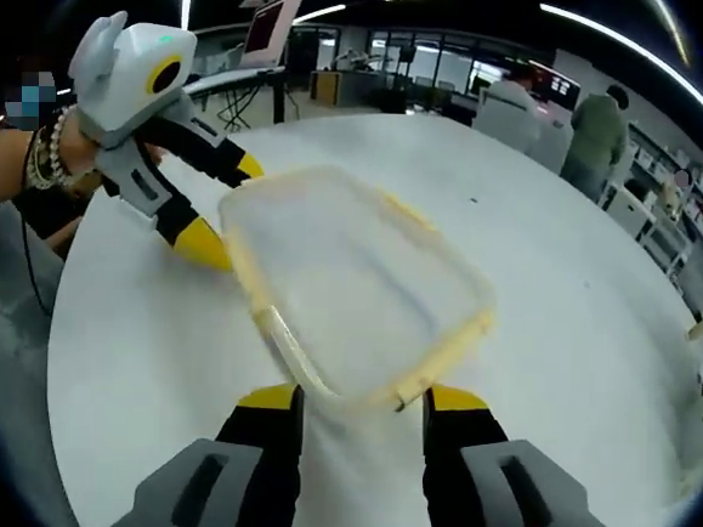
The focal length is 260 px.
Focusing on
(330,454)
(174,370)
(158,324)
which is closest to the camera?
(330,454)

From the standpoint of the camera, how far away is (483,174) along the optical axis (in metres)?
0.443

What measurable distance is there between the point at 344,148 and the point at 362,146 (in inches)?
1.58

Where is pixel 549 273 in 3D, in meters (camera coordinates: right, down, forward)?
(0.241, 0.010, 0.246)

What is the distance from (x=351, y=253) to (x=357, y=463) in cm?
14.9

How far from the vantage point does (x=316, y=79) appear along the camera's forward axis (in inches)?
172.07

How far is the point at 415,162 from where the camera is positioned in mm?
426

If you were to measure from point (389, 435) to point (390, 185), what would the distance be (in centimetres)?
30.7

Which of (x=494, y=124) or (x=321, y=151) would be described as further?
(x=494, y=124)

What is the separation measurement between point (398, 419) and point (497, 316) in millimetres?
126

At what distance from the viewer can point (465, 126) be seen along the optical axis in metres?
0.830

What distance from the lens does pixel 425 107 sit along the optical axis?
4254mm

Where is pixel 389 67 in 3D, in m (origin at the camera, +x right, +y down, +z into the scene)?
(0.751, -4.119, 4.193)

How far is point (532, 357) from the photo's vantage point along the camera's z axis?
16.7 cm

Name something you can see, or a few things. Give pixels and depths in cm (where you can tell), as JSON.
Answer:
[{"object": "beaded bracelet", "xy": [44, 160]}, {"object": "container", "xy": [359, 282], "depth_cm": 18.1}]

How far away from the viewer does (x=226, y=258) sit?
16.5cm

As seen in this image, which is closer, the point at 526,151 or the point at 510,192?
the point at 510,192

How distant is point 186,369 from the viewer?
0.467 feet
